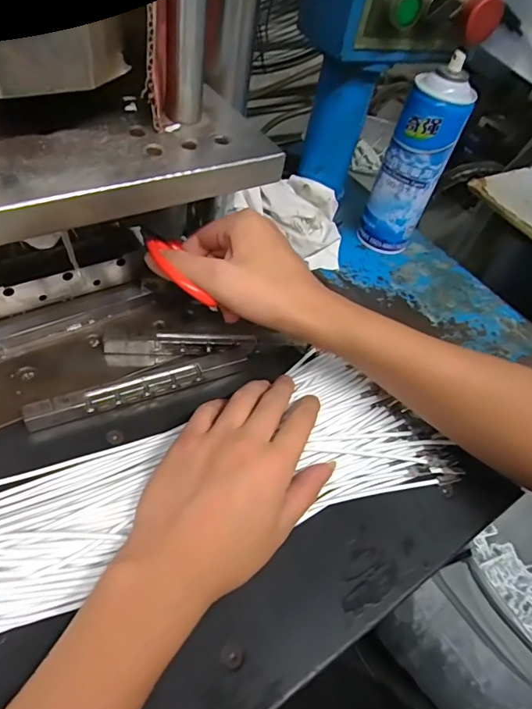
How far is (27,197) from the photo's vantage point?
250mm

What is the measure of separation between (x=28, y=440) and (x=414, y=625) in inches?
29.33

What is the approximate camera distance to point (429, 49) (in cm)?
43.5

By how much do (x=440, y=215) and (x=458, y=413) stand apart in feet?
4.46

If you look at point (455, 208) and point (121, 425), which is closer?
point (121, 425)

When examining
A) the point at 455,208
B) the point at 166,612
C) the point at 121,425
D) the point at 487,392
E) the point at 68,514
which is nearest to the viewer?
the point at 166,612

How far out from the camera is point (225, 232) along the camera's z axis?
1.155 ft

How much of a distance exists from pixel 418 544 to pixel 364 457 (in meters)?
0.07

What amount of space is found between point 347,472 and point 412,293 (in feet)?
0.82

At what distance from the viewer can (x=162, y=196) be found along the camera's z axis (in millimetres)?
291

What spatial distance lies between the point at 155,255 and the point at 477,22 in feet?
1.14

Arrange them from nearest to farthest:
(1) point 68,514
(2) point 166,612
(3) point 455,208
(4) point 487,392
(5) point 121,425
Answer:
(2) point 166,612 < (1) point 68,514 < (4) point 487,392 < (5) point 121,425 < (3) point 455,208

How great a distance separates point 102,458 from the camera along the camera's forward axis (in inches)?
13.58

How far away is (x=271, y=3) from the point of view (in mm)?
752

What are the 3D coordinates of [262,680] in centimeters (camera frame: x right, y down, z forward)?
(-0.2, 19.7, 28.3)

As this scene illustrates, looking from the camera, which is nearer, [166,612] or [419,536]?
[166,612]

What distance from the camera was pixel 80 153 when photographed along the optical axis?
0.28m

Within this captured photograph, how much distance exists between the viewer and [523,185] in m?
0.81

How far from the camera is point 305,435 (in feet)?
1.09

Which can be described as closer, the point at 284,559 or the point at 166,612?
the point at 166,612

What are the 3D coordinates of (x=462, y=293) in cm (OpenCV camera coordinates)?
(23.0, -7.1, 54.9)

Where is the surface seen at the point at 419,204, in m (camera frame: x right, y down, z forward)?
(0.172, -0.167, 0.524)

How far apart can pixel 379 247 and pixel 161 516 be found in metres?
0.42
